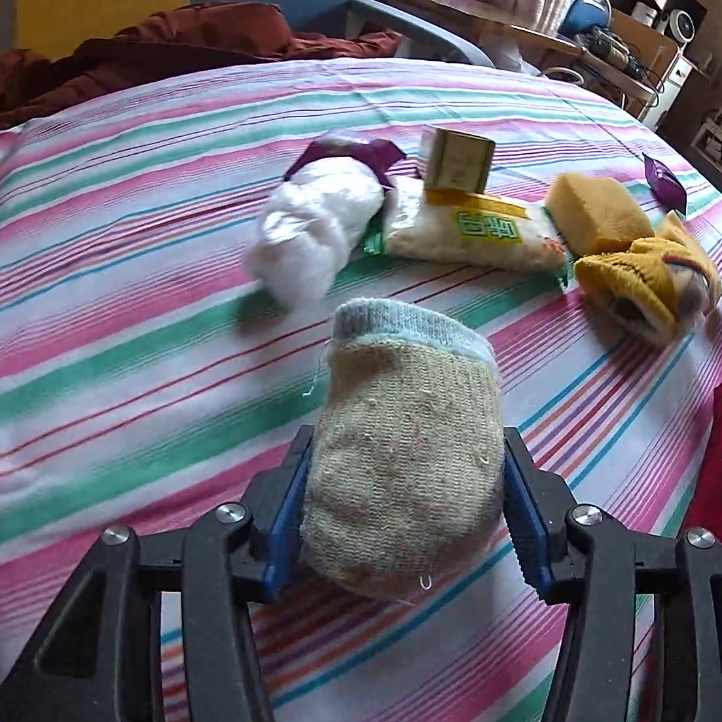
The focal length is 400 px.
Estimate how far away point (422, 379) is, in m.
0.103
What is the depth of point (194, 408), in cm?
12.3
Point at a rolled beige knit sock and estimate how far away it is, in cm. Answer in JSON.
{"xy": [402, 449], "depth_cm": 9.3}
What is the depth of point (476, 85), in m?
0.399
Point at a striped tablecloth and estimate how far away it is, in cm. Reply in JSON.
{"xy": [101, 292], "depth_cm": 13.7}
